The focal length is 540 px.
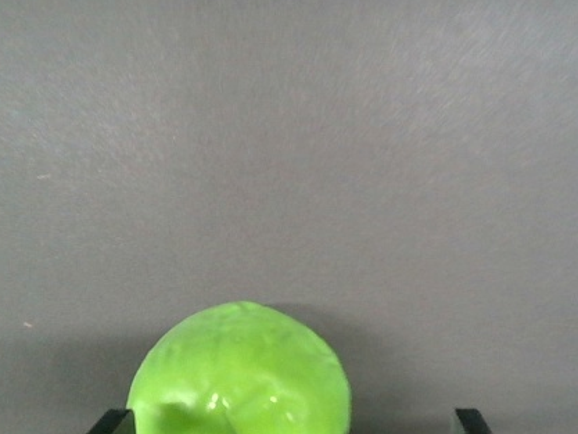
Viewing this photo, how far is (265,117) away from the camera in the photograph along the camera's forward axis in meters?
0.218

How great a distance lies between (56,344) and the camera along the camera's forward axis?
0.224m

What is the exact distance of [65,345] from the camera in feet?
0.733

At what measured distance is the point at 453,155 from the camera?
211mm

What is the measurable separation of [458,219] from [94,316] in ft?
0.501

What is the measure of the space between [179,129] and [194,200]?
0.096 ft

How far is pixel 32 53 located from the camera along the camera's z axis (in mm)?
226

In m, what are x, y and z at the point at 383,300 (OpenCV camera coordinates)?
(0.038, 0.033, 0.213)

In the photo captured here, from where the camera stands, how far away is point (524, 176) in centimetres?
20.8

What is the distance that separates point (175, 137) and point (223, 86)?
0.028 meters

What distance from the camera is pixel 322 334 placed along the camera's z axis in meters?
0.215

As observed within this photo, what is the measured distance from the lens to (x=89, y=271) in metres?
0.223

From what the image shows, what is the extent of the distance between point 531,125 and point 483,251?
53mm

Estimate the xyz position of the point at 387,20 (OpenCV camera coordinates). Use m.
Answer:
(0.039, -0.078, 0.214)

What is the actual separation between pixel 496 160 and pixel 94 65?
0.545 feet

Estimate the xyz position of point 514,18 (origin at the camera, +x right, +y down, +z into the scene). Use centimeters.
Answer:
(8.9, -7.8, 20.9)

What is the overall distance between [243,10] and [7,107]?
104mm

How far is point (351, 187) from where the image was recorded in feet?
0.703
